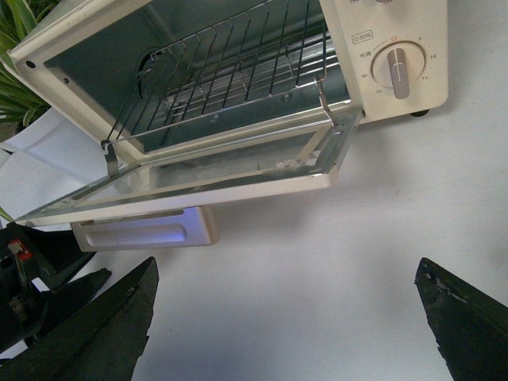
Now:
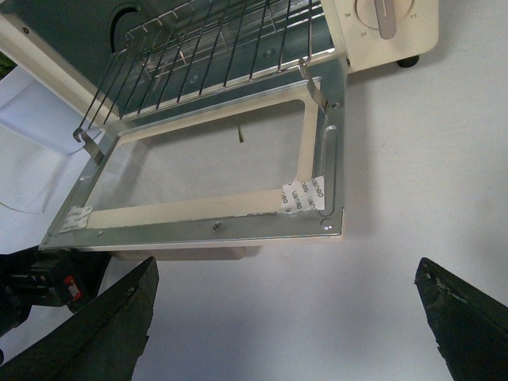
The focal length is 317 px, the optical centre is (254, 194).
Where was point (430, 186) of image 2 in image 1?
[444, 235]
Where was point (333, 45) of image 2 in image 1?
[349, 96]
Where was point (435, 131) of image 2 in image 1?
[447, 180]
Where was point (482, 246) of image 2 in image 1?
[496, 297]
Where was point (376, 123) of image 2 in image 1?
[390, 170]
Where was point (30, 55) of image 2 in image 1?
[67, 100]
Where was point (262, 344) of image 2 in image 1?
out of view
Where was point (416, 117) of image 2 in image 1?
[428, 165]
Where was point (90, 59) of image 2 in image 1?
[119, 101]
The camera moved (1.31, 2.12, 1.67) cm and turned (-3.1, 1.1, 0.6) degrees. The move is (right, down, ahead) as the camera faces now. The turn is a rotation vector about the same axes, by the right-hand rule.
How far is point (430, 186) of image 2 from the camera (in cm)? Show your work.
Same point in image 1: (444, 235)
Lens distortion: small
Without the rotation = (444, 235) rotated by (3.1, -1.1, -0.6) degrees = (435, 215)
Shift in y = 215 − 186 = 29 px
Pixels from centre = 215 − 194 = 21 px
Depth = (focal length × move down − pixels from centre × move ahead) / shift = (317 × 2.12 − 21 × 1.67) / 29 = (672.04 − 35.07) / 29 = 636.97 / 29 = 22.0 cm
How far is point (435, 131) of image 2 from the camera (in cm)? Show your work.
Same point in image 1: (447, 180)
Lens distortion: small
Without the rotation = (447, 180) rotated by (3.1, -1.1, -0.6) degrees = (439, 161)
Shift in y = 161 − 131 = 30 px
Pixels from centre = 161 − 194 = -33 px
Depth = (focal length × move down − pixels from centre × move ahead) / shift = (317 × 2.12 − (-33) × 1.67) / 30 = (672.04 − (-55.11)) / 30 = 727.15 / 30 = 24.2 cm
